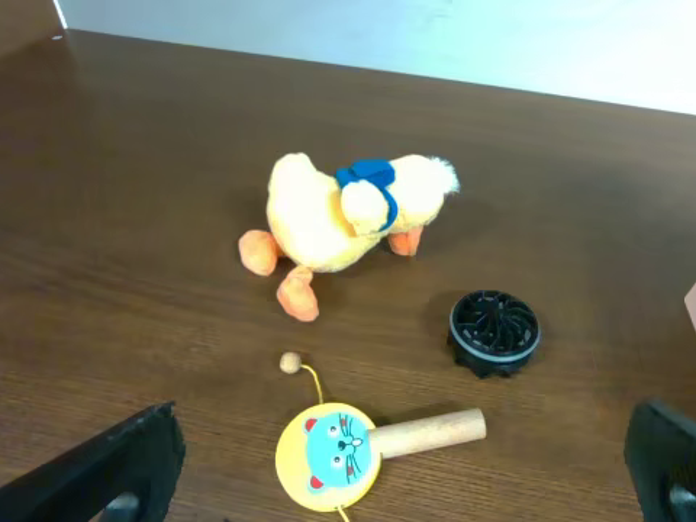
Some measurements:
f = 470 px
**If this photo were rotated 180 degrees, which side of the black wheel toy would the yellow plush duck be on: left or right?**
right

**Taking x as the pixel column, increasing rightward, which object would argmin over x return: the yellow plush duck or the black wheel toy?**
the yellow plush duck

